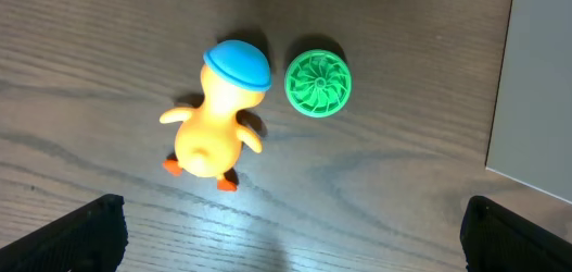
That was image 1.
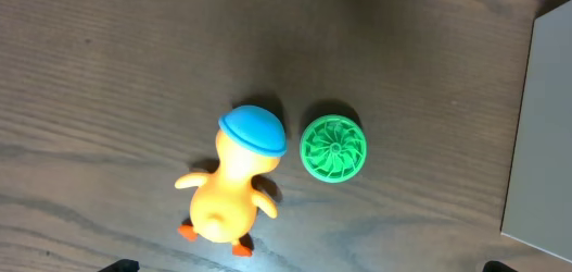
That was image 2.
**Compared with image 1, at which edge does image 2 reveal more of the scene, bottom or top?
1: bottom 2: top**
2

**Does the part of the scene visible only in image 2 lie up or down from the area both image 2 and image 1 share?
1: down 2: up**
2

